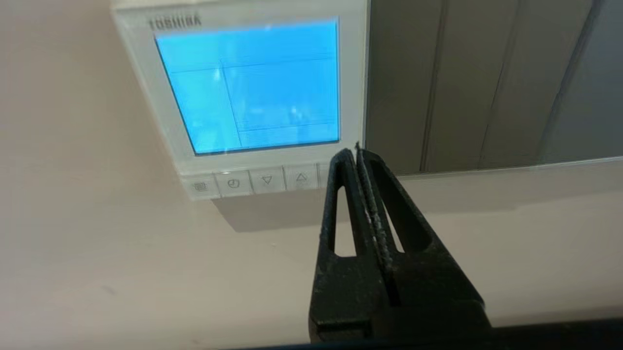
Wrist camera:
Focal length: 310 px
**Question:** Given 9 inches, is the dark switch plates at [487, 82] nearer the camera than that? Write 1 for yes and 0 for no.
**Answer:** 1

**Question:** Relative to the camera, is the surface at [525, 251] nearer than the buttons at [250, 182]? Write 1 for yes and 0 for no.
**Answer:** 0

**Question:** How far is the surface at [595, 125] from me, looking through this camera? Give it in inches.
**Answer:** 5.6 inches, roughly.

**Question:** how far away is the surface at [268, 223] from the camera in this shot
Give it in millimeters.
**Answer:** It's 188 millimeters away.

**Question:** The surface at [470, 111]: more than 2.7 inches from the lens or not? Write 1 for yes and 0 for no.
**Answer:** 1

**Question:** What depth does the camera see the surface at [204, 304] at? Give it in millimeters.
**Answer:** I'd estimate 232 millimeters.

